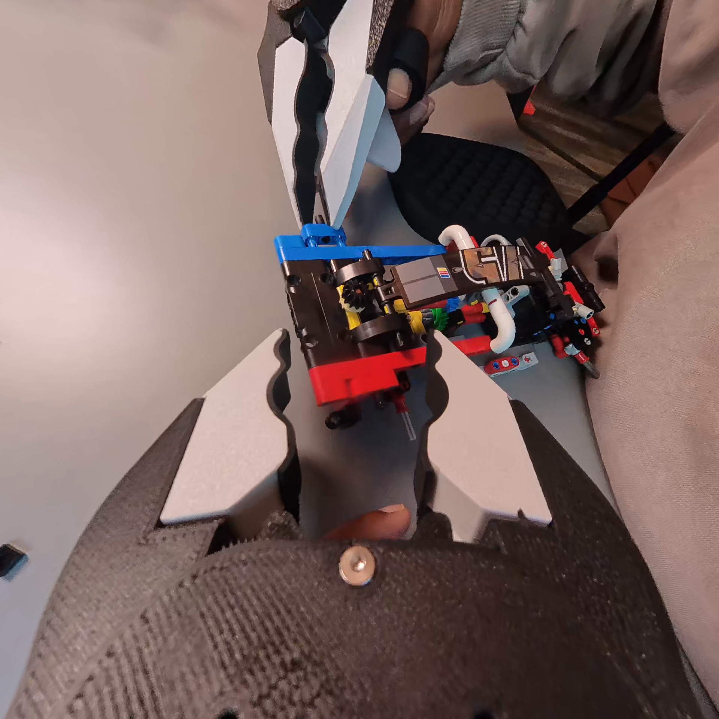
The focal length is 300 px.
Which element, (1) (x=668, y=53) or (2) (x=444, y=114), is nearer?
(1) (x=668, y=53)

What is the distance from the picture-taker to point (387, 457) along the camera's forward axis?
0.171 m

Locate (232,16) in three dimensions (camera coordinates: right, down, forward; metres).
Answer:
(-0.124, -0.336, 0.295)

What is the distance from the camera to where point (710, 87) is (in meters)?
0.215

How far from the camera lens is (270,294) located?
19.0cm

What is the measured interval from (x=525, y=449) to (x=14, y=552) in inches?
7.15

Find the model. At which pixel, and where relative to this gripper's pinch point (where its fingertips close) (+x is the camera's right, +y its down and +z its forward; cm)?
(389,311), offset (1.4, -0.7, -1.6)

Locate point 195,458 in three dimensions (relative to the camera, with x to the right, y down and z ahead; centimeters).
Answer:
(-3.9, 2.4, 7.2)

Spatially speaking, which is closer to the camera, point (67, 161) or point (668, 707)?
point (668, 707)

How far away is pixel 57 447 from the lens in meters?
0.131

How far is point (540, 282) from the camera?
16.1 cm

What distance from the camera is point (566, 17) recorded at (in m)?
0.215

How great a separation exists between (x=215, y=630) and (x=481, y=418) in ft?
0.237

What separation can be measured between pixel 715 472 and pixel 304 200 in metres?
0.265

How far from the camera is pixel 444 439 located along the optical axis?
79mm

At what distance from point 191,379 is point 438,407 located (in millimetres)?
128

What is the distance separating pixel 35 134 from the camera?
0.186m

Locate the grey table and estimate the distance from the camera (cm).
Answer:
(117,194), 18.6 cm

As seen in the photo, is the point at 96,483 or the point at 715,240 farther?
the point at 715,240
